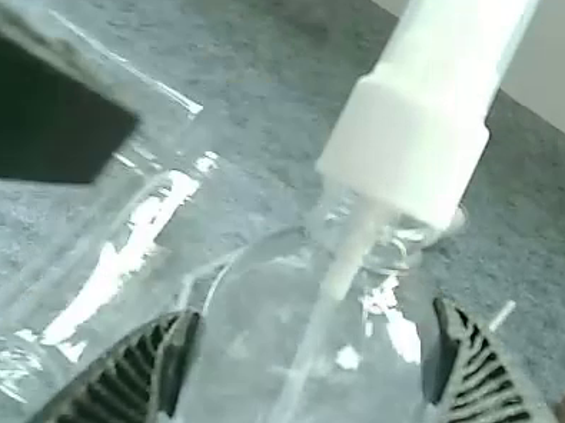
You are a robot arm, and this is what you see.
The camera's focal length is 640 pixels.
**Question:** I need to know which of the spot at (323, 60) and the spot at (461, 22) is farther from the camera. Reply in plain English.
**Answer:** It would be the spot at (323, 60).

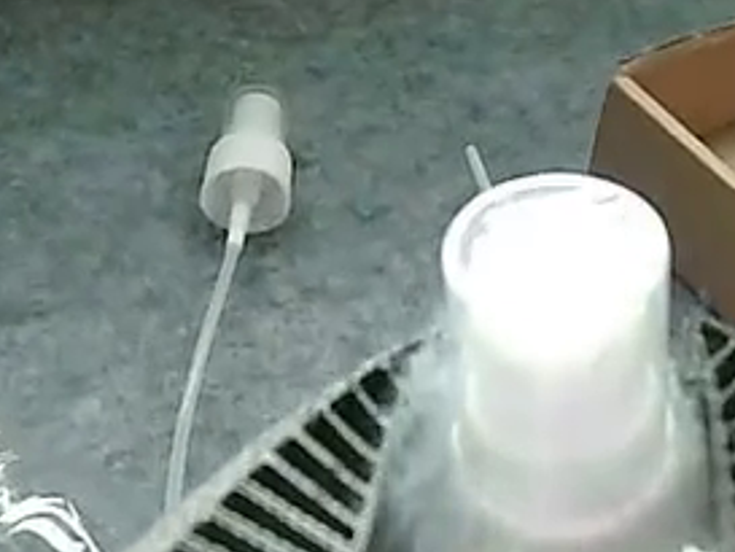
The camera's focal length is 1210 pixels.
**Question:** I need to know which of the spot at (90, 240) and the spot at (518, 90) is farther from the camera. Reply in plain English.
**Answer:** It would be the spot at (518, 90).

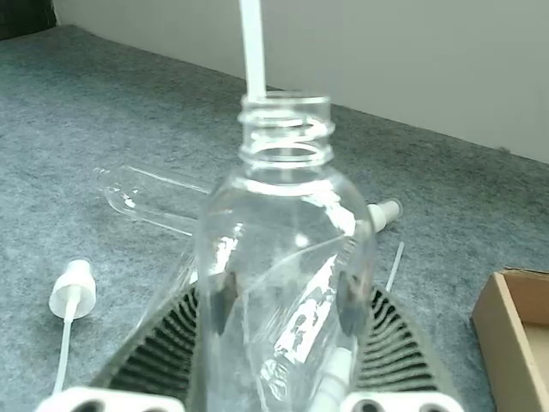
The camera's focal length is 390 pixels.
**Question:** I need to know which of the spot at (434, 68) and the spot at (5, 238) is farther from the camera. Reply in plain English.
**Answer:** It would be the spot at (434, 68).

